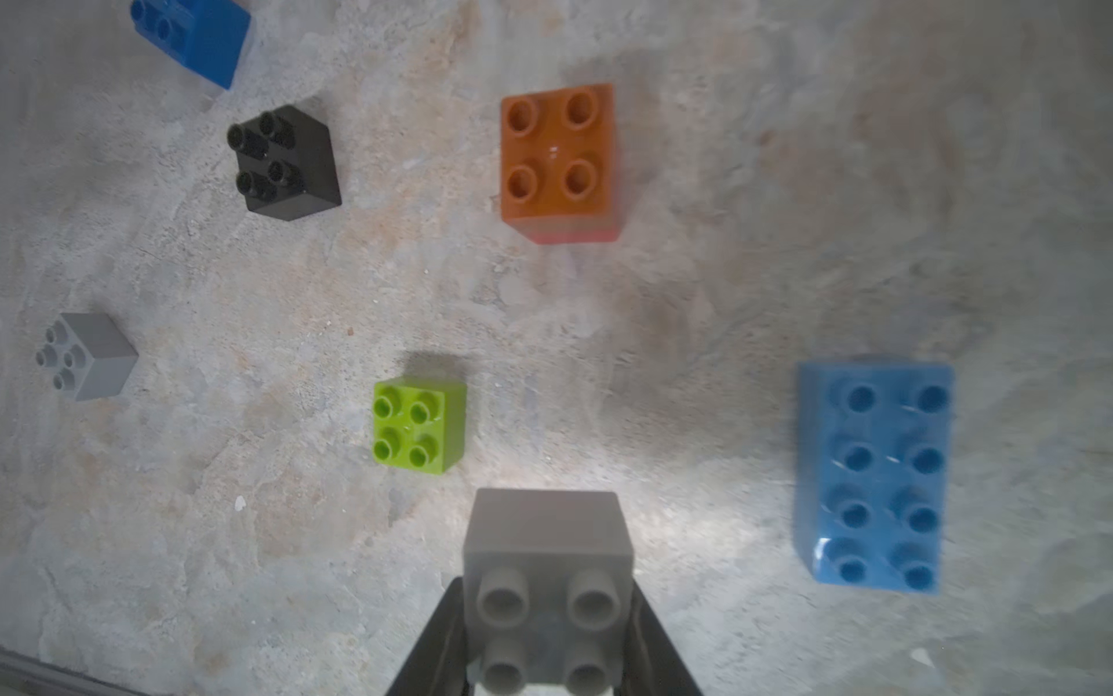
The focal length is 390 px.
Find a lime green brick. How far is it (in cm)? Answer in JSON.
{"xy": [419, 407], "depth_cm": 15.5}
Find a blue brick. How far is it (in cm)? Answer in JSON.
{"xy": [875, 409], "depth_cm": 11.4}
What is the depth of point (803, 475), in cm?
13.3
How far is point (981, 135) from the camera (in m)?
0.12
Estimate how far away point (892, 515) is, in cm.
11.8
